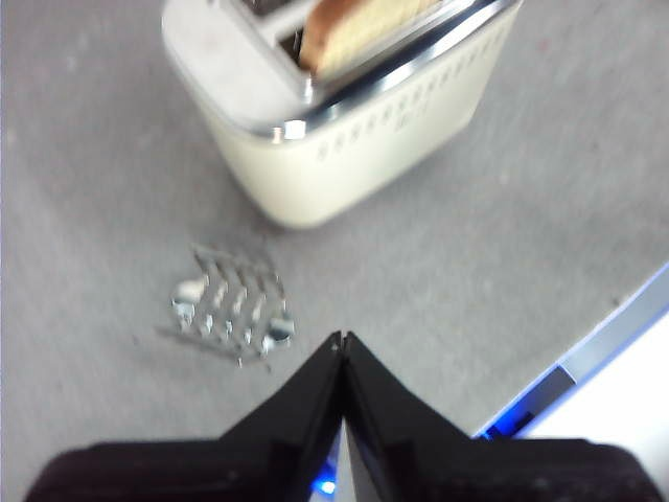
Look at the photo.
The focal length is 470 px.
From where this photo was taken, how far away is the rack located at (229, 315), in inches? Around 17.3 in.
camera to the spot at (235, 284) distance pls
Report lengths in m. 0.448 m from the camera.
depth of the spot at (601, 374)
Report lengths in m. I'd say 0.430 m.
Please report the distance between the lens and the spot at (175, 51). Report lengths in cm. 31.0 cm or so.
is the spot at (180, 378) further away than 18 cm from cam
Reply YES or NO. YES.
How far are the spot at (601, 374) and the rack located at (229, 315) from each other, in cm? Roughly 34.2 cm in a straight line.
